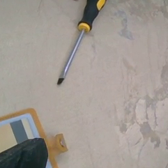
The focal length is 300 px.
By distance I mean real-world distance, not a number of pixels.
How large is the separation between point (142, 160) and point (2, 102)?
21.7 cm

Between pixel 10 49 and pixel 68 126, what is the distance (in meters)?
0.119

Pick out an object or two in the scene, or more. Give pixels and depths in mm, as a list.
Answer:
- card holder (56, 144): 345 mm

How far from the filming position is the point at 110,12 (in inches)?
20.26

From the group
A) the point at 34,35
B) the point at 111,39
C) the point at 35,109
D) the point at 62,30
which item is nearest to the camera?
the point at 35,109

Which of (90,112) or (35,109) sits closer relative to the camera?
(35,109)

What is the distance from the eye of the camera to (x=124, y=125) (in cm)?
44.6

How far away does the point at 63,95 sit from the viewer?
410mm

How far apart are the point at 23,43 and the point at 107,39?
142mm

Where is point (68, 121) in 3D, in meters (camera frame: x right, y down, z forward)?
(-0.018, 0.049, 0.400)

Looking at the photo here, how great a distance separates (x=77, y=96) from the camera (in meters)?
0.421

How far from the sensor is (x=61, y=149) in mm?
345

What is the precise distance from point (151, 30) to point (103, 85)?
180 millimetres

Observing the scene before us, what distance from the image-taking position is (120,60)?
19.22 inches

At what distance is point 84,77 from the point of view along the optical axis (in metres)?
0.439

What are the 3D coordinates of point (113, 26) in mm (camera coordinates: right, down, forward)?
(50, -97, 506)

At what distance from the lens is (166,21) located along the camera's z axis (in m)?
0.598
